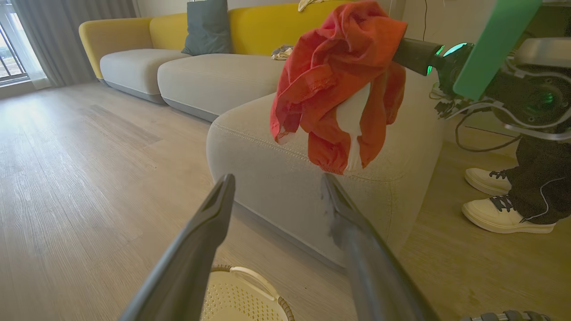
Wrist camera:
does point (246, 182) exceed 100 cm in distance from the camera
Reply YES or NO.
NO.
